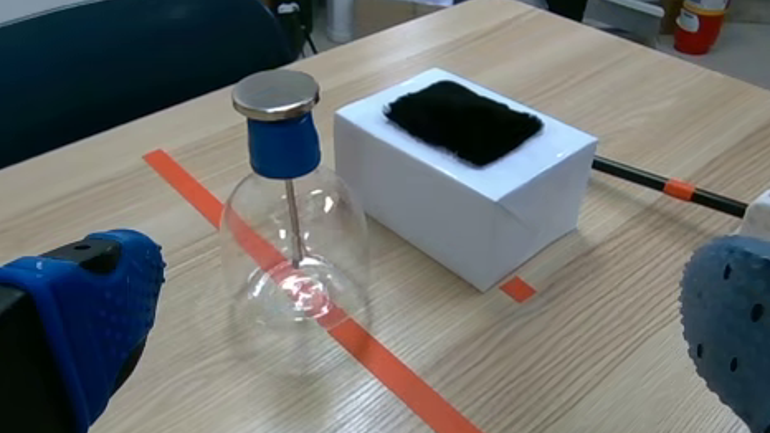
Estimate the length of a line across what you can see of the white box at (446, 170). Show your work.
True size ≈ 19.4 cm
Edge pixels: (336, 119), (570, 229)
Size in pixels = √((570 − 336)² + (229 − 119)²) = 259 px
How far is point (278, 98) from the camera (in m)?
0.34
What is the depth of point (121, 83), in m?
0.65
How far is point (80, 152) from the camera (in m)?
0.59
